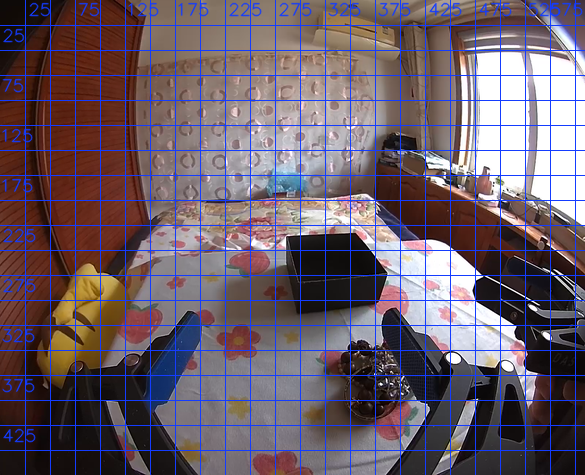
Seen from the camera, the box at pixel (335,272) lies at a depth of 39 cm.
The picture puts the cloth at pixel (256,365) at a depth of 23 cm.
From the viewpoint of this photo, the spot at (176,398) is 18 cm away.
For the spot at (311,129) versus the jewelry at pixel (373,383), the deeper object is the spot at (311,129).
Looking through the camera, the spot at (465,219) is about 116 cm away.
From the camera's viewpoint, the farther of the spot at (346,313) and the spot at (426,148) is the spot at (426,148).
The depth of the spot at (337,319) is 30 cm.
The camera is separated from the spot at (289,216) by 133 cm.
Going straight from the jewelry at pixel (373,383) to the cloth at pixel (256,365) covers 13 cm.
